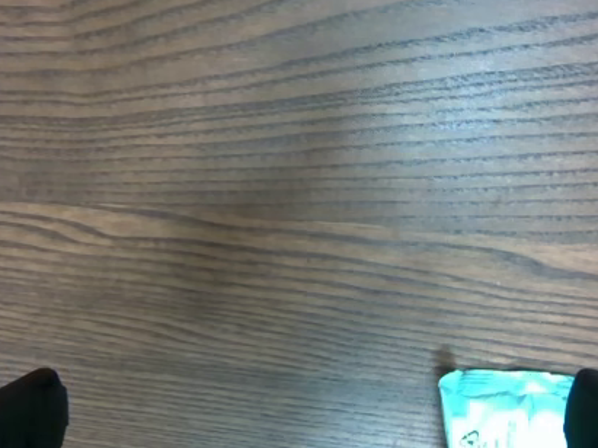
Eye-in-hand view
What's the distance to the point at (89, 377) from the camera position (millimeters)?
~236 mm
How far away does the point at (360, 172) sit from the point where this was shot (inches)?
~8.1 in
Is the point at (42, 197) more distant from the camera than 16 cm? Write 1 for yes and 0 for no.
1
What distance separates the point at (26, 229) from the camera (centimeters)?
~22.8 cm
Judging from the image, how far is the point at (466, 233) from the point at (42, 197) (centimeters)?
~19.6 cm
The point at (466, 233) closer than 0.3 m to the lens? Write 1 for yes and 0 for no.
1
